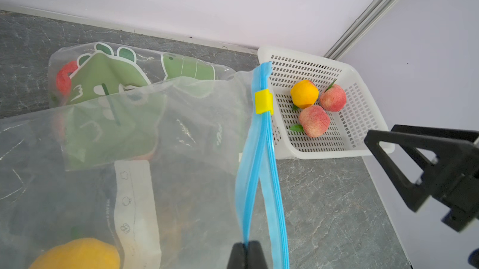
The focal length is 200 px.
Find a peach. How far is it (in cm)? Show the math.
Pixel: (313, 118)
Edges: (308, 107), (322, 134)
Span in pixels = √((322 − 308)² + (134 − 107)²) = 30 px
Physical span ≈ 7.1 cm
Distance from the camera = focal length × physical span / span in pixels = 200 × 7.1 / 30 = 47.3 cm
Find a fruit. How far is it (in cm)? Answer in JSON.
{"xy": [303, 92], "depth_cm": 52.3}
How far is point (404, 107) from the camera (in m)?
0.570
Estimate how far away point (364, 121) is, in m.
0.557
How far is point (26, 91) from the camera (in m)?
0.327
